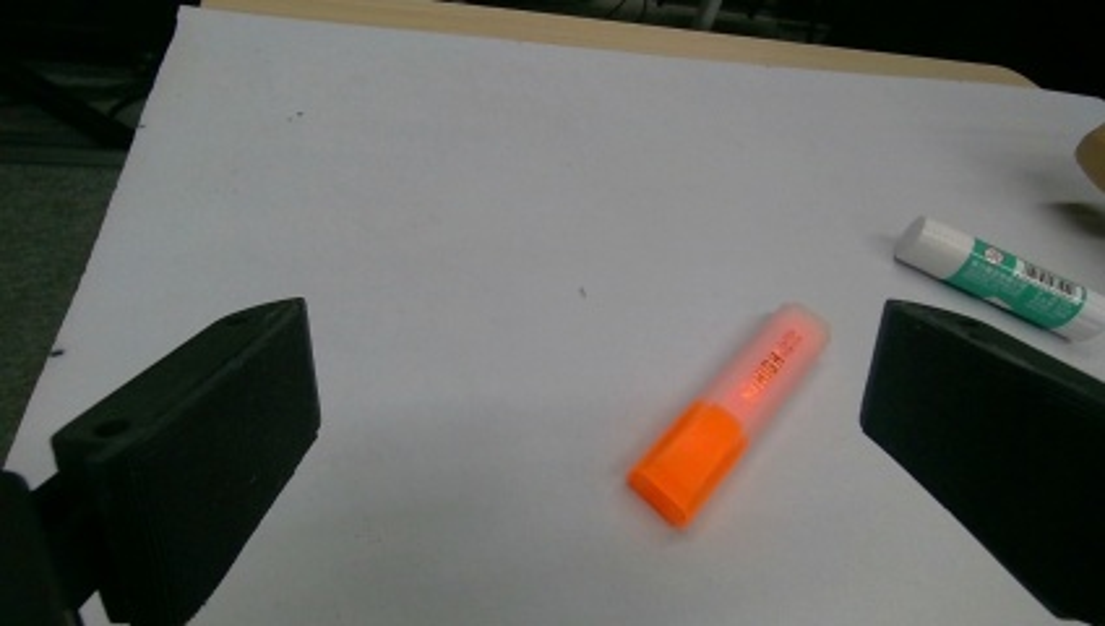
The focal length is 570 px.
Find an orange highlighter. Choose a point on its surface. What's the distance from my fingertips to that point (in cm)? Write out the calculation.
Where the fingertips would meet: at (600, 351), depth ≈ 11.4 cm
Orange highlighter: at (731, 413), depth ≈ 20.2 cm
Forward = object depth − fingertip depth = 20.2 − 11.4 = 8.8 cm
Right of the fingertips ≈ 5.4 cm
Down from the fingertips ≈ 2.8 cm
Straight-line distance = √(forward² + right² + down²) = √(8.8² + 5.4² + 2.8²) = 10.7 cm
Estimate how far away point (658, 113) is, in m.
0.356
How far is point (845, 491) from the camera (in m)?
0.207
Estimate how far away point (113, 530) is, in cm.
5.3
